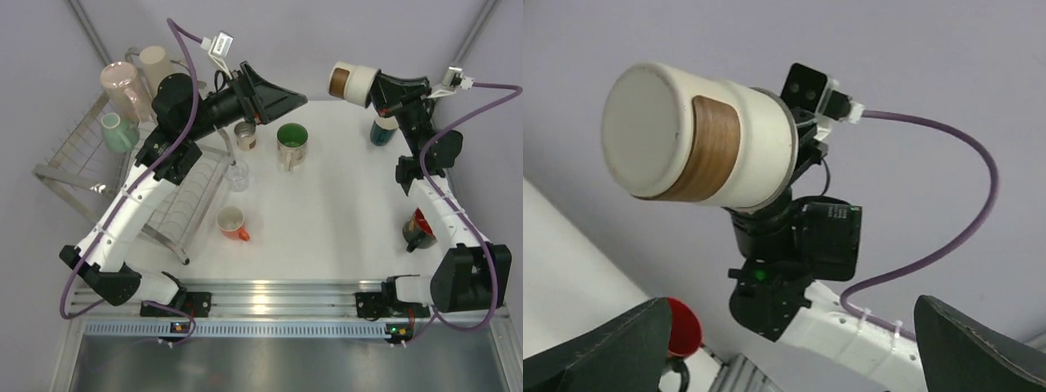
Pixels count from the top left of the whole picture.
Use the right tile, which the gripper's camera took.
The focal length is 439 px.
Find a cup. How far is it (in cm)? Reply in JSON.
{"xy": [698, 138], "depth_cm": 20.0}
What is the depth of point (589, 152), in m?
0.799
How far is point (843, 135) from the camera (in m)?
0.691
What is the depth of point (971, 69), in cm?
61.8
